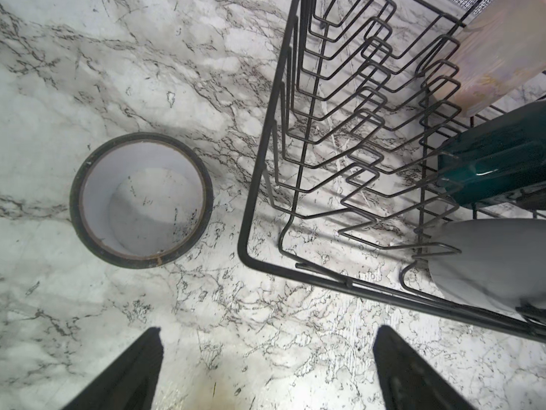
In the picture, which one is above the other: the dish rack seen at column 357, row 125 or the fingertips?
In the picture, the dish rack seen at column 357, row 125 is above the fingertips.
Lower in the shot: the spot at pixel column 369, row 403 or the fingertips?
The spot at pixel column 369, row 403 is lower in the shot.
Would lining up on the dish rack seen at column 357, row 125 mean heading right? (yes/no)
Yes.
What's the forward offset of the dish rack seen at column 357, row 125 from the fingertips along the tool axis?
About 23.3 cm, forward only.
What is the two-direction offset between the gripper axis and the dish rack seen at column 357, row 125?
Shift 11.1 cm right and 2.8 cm up.
